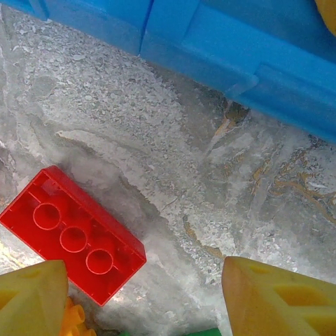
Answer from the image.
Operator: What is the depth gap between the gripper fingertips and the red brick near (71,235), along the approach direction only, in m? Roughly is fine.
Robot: 0.03 metres
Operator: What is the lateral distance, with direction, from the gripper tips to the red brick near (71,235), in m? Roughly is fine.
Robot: Left by 0.03 metres
